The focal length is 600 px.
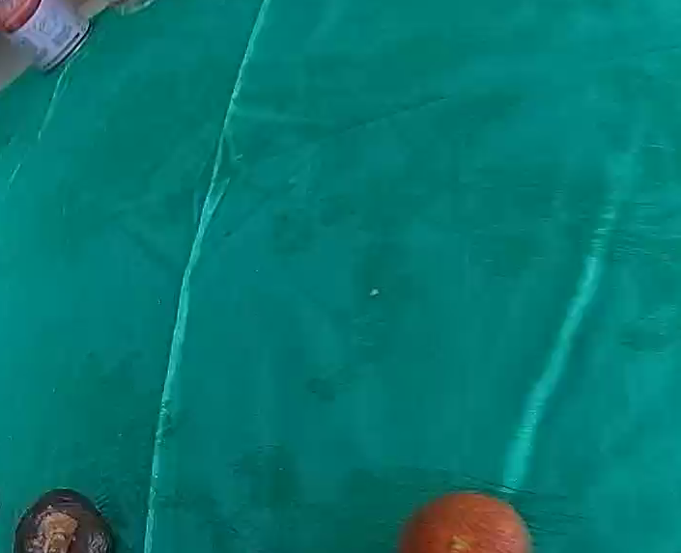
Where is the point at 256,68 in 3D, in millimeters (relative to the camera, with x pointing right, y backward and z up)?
(-48, -301, 111)

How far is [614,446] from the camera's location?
13.4 centimetres

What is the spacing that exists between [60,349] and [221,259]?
4.13 inches

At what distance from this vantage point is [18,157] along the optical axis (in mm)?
432

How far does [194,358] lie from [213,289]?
2.9cm

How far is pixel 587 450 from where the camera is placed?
0.449 ft

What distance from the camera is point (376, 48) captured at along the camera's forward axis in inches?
10.31

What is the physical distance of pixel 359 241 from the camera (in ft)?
0.677

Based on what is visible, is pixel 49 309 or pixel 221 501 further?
pixel 49 309

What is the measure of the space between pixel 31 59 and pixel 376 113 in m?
0.432

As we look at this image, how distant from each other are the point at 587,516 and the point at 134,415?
171 mm

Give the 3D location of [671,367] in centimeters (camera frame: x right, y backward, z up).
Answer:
(8.6, -13.6, -2.1)

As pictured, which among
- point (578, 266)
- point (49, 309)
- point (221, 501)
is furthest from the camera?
point (49, 309)

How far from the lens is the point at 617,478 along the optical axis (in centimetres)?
13.0

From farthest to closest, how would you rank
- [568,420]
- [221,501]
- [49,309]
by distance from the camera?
[49,309]
[221,501]
[568,420]

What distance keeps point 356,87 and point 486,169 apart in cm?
8.4

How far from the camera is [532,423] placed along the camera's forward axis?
0.147 metres

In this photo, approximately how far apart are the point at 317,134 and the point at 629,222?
0.134m

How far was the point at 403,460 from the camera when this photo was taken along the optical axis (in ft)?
0.525

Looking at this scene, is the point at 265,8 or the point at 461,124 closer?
the point at 461,124

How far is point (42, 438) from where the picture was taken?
24.9 centimetres

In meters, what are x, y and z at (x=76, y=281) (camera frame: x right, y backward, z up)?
(-0.138, -0.290, 0.004)

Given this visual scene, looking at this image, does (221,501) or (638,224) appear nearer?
(638,224)
